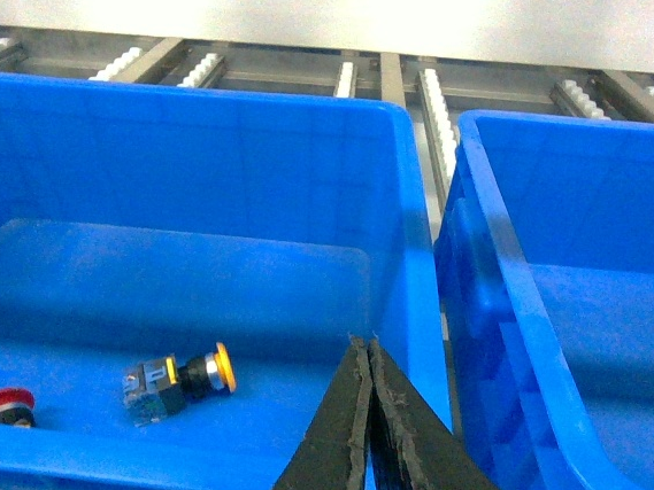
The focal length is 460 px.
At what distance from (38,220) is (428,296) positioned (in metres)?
0.458

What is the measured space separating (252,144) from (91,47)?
832 millimetres

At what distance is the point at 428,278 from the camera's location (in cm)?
23.2

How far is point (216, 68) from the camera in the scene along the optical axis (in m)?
0.969

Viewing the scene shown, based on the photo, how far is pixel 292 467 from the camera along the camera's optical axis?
65mm

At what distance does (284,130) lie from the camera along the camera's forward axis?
1.328 feet

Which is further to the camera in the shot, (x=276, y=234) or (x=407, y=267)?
(x=276, y=234)

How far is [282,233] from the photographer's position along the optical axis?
1.582 feet

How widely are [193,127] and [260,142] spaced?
0.198 feet

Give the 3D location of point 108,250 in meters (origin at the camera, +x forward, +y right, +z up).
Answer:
(0.469, -0.225, -0.006)

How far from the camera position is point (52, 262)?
454 mm

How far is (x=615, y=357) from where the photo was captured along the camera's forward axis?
412mm

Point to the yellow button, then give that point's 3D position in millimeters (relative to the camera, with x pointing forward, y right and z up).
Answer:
(182, 379), at (332, -106, -99)

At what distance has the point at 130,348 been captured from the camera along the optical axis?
0.388m

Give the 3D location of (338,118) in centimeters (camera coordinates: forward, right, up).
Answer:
(39.5, 0.9, 10.8)

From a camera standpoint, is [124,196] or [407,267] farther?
[124,196]

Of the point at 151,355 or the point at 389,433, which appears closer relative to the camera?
the point at 389,433

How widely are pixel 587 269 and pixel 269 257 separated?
13.28 inches
